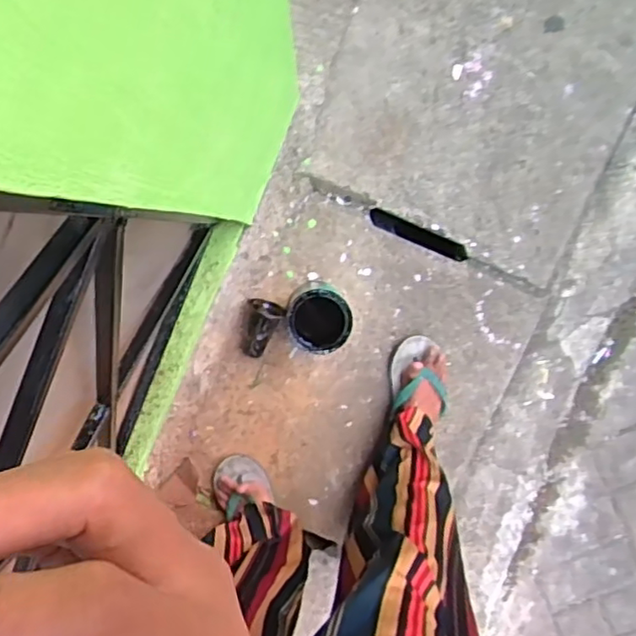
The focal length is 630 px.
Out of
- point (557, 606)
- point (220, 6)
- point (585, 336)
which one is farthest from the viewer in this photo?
point (557, 606)

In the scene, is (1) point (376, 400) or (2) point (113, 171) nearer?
(2) point (113, 171)

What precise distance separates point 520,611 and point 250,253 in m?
0.863

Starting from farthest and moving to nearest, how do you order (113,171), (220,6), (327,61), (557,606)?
(557,606) → (327,61) → (220,6) → (113,171)

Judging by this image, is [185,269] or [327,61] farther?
[327,61]

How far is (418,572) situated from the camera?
0.706 metres

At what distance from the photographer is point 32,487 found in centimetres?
12.8

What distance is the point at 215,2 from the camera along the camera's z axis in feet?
1.093

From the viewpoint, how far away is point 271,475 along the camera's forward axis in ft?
3.629

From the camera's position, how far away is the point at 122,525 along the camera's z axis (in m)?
0.135

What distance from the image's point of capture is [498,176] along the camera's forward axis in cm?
101.7

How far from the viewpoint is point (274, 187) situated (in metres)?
1.015

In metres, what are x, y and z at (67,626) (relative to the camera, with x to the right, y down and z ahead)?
(-0.045, 0.056, 0.114)

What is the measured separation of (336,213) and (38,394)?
0.636m

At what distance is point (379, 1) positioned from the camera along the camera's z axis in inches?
38.23

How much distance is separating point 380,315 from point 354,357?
0.081m

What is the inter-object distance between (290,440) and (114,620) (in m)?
0.986

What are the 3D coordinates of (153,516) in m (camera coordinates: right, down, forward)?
(-0.037, 0.045, 0.141)

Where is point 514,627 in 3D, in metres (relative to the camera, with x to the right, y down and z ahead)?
(0.375, 0.591, 1.202)

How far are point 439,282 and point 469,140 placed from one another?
23.4cm

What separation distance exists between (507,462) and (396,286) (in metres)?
0.400

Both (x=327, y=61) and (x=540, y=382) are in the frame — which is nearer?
(x=327, y=61)

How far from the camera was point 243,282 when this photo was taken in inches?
40.92
